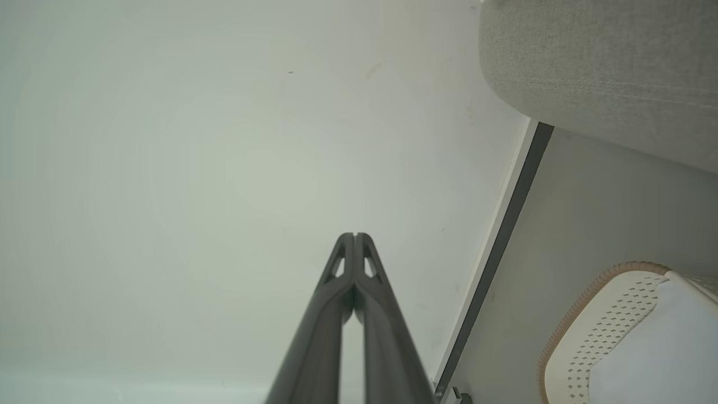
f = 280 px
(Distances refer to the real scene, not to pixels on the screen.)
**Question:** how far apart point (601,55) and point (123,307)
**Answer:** Around 112.4 cm

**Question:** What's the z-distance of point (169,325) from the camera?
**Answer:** Around 83.8 cm

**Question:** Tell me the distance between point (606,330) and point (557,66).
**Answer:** Around 40.5 cm

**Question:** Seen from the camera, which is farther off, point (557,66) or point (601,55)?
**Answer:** Point (557,66)

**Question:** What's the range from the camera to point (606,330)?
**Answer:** Around 39.8 cm

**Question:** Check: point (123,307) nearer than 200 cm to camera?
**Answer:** Yes

